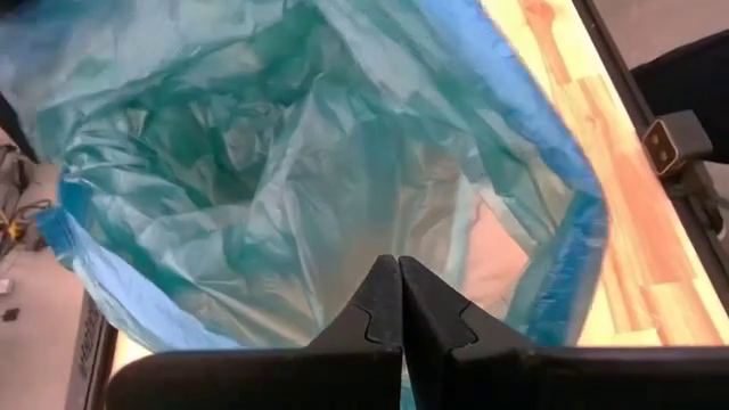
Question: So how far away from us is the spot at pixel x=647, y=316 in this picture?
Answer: 0.324 m.

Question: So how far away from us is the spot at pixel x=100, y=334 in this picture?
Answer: 0.544 m.

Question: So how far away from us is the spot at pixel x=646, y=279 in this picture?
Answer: 0.334 m.

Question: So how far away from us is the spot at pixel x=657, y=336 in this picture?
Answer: 0.316 m.

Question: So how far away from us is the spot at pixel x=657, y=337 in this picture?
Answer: 0.316 m.

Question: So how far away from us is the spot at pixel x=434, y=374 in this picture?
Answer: 0.069 m.

